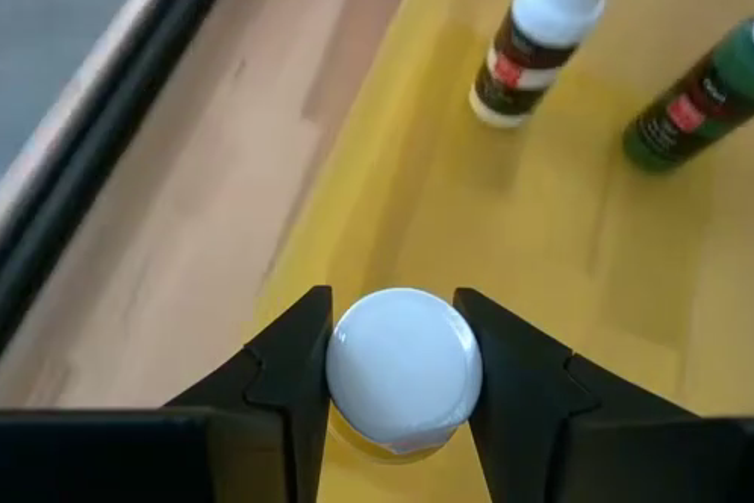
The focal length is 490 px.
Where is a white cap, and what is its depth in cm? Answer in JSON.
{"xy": [401, 353], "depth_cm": 8.4}
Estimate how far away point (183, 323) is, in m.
0.210
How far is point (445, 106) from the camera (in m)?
0.258
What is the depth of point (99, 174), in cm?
22.5
